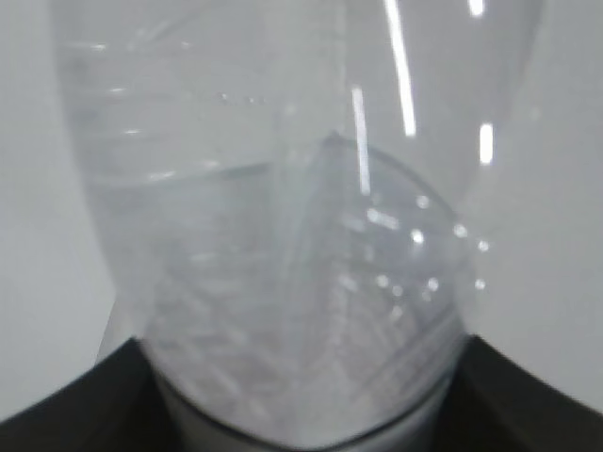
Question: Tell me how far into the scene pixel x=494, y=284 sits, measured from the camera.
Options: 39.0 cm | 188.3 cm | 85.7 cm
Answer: 39.0 cm

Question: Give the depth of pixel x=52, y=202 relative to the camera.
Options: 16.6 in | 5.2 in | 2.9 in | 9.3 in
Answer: 16.6 in

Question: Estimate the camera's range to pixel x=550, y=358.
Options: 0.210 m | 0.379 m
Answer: 0.379 m

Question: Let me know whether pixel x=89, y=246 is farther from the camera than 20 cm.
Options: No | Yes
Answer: Yes

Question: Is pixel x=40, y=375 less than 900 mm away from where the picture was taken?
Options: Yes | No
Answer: Yes

